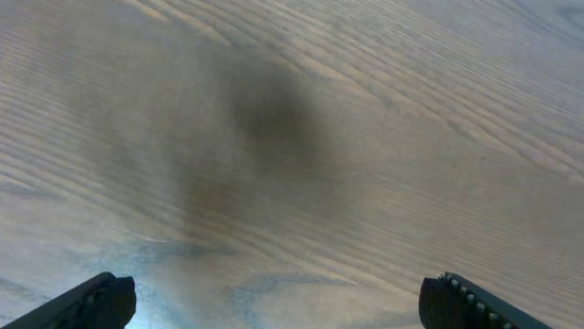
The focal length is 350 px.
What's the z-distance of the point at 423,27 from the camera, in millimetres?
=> Looks like 411mm.
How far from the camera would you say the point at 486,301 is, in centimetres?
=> I'd say 7.9cm.
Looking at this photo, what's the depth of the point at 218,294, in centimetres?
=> 27.0cm, roughly.
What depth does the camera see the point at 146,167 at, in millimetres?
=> It's about 282mm away.
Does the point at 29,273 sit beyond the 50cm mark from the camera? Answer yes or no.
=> no
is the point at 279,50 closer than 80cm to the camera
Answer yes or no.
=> yes
